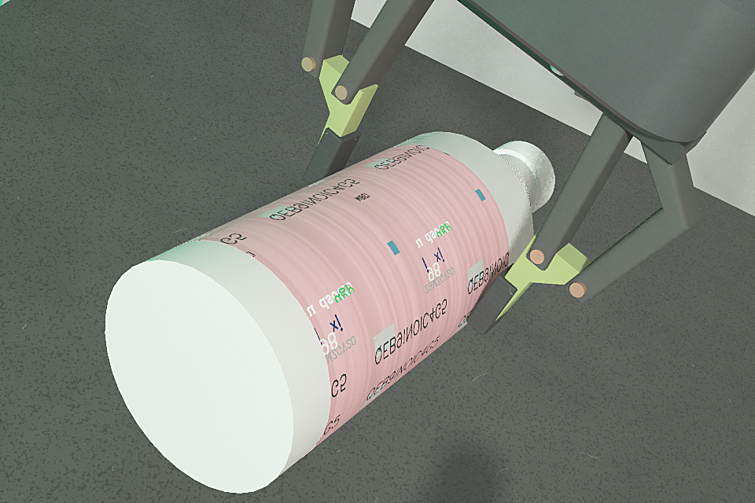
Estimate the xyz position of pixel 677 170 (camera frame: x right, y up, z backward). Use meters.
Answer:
(0.079, 0.021, -0.248)

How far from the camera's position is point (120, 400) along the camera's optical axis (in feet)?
1.294

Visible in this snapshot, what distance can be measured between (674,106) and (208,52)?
42.3cm

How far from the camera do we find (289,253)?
24.4 cm

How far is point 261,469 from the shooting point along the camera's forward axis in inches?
9.48

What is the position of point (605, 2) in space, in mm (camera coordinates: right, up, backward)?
(54, 60, -226)

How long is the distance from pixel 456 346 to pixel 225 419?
0.257 m

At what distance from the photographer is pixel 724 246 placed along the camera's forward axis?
647mm

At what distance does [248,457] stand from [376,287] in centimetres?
5.6

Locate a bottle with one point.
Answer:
(315, 302)

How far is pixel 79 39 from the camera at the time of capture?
0.562 meters

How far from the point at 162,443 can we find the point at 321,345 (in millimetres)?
61

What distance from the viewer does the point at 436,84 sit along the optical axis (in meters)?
0.669

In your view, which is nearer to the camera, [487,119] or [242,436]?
[242,436]

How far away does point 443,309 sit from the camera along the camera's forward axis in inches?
11.09

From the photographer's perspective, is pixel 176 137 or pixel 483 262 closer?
pixel 483 262

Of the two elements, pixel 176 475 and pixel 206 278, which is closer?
pixel 206 278

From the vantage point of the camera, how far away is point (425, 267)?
0.273 metres
